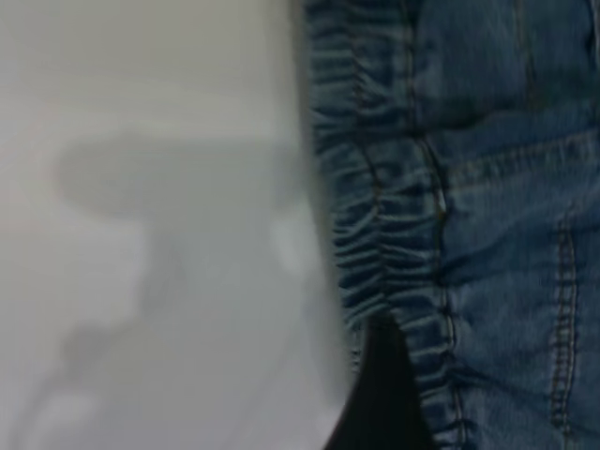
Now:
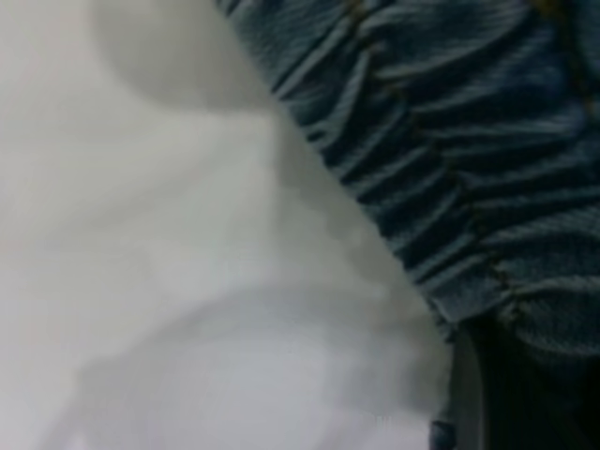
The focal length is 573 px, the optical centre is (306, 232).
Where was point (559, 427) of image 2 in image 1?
on the gripper
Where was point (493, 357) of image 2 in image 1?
on the gripper
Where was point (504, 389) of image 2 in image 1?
on the gripper
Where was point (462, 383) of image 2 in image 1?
on the gripper
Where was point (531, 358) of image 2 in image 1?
on the gripper
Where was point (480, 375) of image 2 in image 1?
on the gripper
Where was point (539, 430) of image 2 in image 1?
on the gripper
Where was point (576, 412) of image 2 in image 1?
on the gripper
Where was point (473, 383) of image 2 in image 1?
on the gripper
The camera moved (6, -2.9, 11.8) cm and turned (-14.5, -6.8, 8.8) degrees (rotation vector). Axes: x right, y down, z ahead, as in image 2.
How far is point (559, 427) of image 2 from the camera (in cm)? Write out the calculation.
Same point in image 1: it moves with the camera, so can't triangulate
Depth ≈ 8.7 cm
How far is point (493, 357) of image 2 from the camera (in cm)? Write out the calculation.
Same point in image 1: it moves with the camera, so can't triangulate
Depth ≈ 10.9 cm
